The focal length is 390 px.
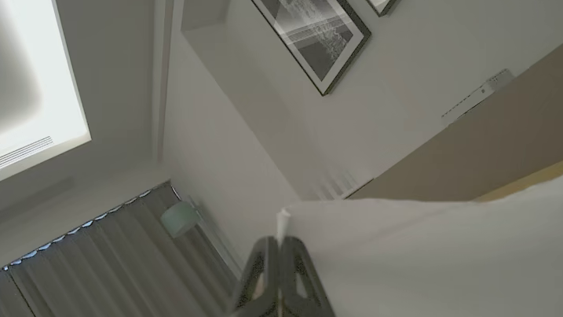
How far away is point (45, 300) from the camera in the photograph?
2956 millimetres

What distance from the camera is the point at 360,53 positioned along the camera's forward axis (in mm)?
1685

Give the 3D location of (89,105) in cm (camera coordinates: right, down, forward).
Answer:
(-127.7, -35.3, 260.6)

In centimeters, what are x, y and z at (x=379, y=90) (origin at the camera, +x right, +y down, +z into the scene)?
(41.4, -28.1, 168.4)

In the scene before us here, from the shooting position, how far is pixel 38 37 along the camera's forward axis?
2090mm

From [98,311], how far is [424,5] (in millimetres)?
3163

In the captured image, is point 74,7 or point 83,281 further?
point 83,281

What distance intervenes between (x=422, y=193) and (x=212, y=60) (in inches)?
54.52

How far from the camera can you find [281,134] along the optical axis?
208.7 centimetres

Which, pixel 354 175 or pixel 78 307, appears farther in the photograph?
pixel 78 307

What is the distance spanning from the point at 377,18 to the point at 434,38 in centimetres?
25.6

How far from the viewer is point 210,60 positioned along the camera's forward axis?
2.176 meters

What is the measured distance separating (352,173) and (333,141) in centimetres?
19.3

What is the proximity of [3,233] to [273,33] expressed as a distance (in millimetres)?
2795

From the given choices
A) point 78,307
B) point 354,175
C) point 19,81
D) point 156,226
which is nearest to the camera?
point 354,175

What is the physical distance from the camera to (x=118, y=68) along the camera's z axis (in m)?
2.497

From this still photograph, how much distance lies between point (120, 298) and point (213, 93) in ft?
6.820

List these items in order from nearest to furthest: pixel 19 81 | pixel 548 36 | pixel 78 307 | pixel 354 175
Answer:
1. pixel 548 36
2. pixel 354 175
3. pixel 19 81
4. pixel 78 307

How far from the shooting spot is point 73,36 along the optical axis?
2.120 meters

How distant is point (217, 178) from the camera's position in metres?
2.728

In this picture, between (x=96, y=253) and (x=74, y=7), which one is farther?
(x=96, y=253)

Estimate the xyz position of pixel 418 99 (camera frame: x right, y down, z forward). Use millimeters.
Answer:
(535, -226, 1547)

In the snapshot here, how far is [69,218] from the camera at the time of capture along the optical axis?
329.1 cm
